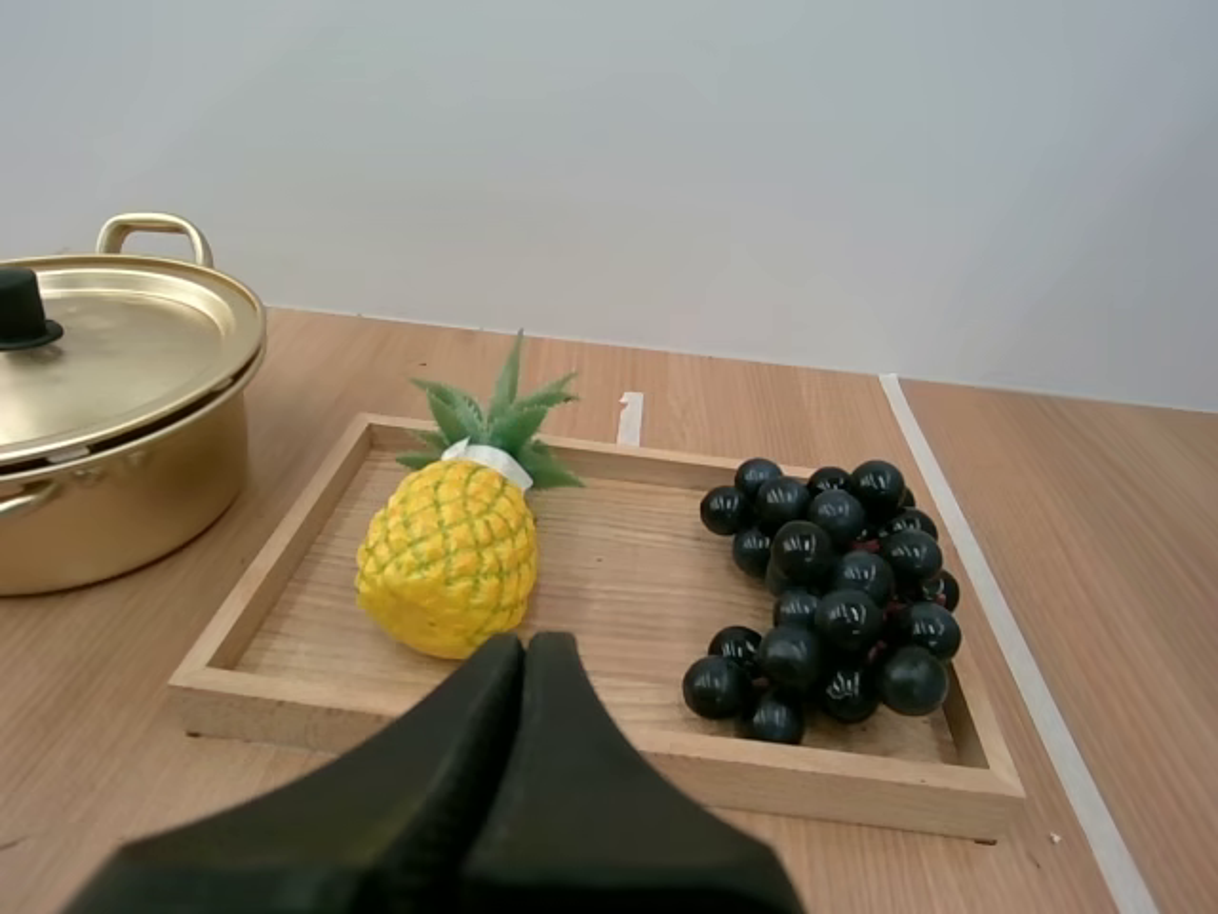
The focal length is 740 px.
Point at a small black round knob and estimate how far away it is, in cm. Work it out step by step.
Pixel: (27, 328)
Edge pixels: (31, 271), (31, 347)
Span in the image = 347 − 271 = 76 px
Real span ≈ 2.8 cm
Depth = focal length × real span ÷ span in the image = 740 × 2.8 ÷ 76 = 27.3 cm
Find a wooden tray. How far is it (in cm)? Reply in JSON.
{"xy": [290, 667], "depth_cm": 24.9}
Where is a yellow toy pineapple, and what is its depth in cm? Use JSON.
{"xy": [446, 579], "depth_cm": 22.4}
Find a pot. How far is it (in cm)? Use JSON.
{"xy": [128, 353], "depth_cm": 28.1}
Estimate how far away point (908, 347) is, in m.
0.472
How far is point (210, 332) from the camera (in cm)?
30.8
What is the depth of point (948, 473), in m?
0.397
